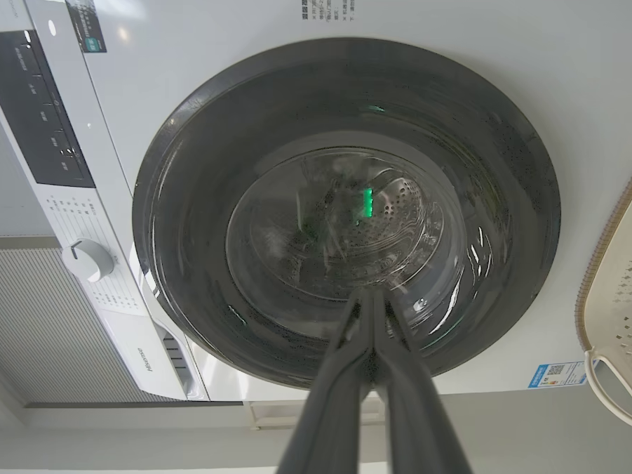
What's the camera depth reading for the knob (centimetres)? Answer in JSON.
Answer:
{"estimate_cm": 40.8}
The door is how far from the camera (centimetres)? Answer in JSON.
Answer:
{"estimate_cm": 36.3}
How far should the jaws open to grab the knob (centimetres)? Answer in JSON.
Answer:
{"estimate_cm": 5.4}
